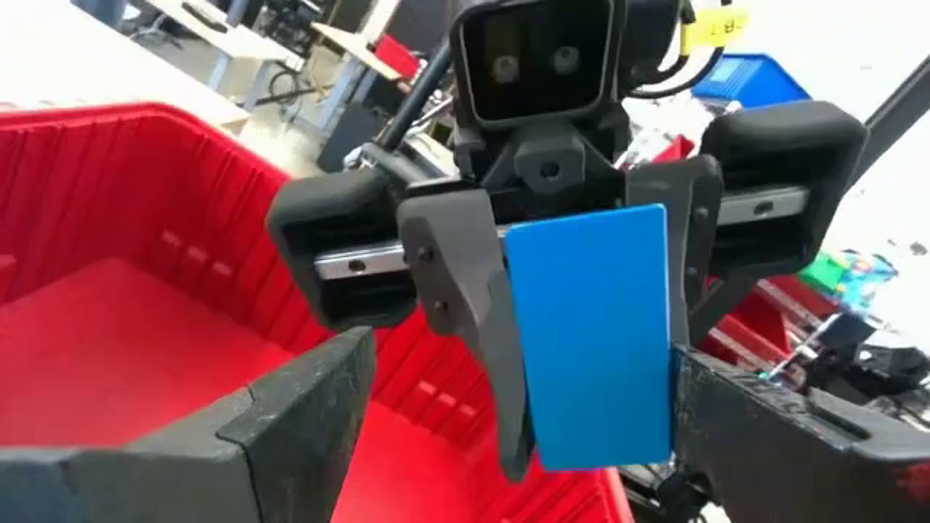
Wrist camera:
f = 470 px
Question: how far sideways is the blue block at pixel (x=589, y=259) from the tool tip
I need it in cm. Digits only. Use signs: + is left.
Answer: -1.4

